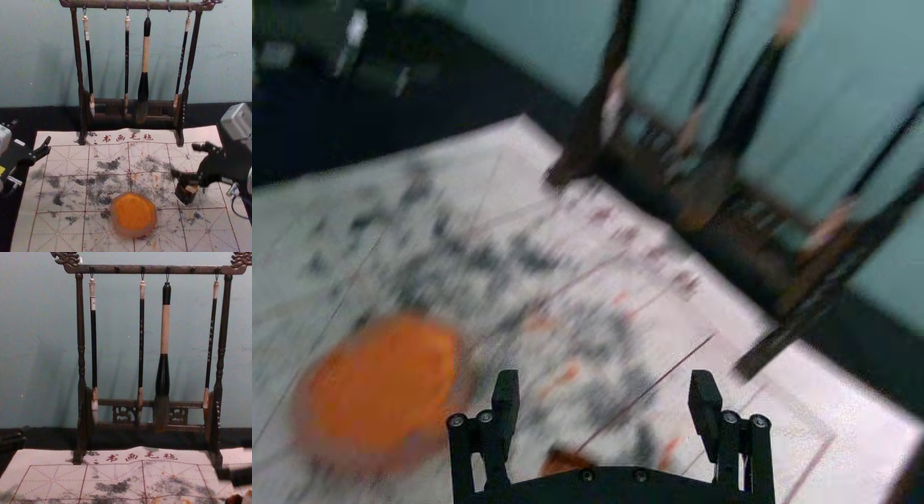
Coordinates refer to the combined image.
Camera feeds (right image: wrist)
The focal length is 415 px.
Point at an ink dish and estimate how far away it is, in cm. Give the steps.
Pixel: (384, 395)
Edges: (342, 341), (429, 457)
Span in pixels = sqrt((429 - 342)**2 + (457 - 341)**2) = 145 px
Physical span ~ 9.1 cm
Depth = focal length * physical span / span in pixels = 415 * 9.1 / 145 = 26.0 cm
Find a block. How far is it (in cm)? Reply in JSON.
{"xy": [564, 460], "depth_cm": 20.6}
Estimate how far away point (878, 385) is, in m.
0.311
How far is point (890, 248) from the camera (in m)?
0.354
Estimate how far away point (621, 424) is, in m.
0.265
